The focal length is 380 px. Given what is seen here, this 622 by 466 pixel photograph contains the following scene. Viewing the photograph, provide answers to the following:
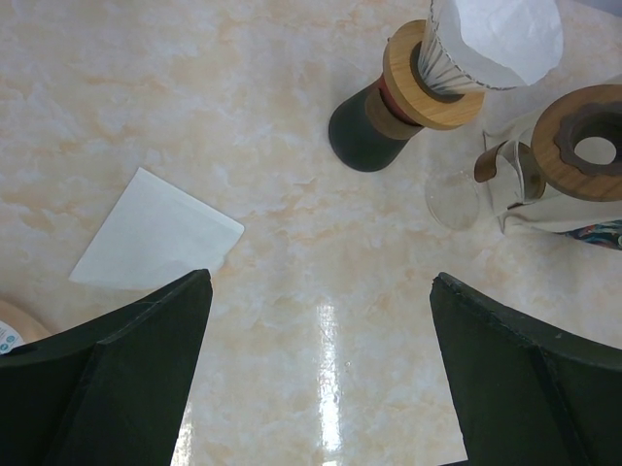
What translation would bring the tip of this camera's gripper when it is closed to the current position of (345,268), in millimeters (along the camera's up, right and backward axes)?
(-19, 31, -267)

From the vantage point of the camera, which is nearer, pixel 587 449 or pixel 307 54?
pixel 587 449

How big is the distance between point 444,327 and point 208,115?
1.139 ft

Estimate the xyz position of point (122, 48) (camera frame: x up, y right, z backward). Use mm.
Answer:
(188, -196, -381)

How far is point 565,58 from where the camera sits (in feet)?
2.074

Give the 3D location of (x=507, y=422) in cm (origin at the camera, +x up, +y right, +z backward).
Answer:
(-4.4, 4.5, -8.8)

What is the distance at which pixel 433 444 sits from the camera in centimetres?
41.1

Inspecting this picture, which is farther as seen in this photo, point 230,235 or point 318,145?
point 318,145

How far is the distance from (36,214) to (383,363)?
14.29 inches

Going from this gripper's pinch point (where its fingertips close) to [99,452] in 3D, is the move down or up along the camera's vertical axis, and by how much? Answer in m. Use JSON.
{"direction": "down", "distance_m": 0.027}

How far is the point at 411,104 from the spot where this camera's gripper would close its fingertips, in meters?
0.216

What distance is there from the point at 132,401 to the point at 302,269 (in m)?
0.311

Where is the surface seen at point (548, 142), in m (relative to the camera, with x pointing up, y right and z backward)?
(0.077, 0.196, -0.316)

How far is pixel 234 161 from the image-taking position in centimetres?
39.7

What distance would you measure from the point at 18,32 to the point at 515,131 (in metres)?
0.551

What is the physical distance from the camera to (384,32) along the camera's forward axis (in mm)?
504

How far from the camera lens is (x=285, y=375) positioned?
14.63 inches

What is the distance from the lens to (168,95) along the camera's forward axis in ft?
1.269

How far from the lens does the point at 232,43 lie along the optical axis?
0.424 m

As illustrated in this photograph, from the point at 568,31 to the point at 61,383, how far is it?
84.7cm

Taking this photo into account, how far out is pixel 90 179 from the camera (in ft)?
1.137

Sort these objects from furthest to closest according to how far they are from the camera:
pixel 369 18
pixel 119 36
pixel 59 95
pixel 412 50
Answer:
1. pixel 369 18
2. pixel 119 36
3. pixel 59 95
4. pixel 412 50

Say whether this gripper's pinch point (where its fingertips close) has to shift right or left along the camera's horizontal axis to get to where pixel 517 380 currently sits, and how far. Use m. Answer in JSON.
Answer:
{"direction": "right", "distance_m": 0.043}

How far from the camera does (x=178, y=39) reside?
1.322ft

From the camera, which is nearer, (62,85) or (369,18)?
(62,85)

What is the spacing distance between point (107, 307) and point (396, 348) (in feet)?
0.958

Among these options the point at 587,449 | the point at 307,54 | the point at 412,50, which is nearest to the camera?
the point at 587,449
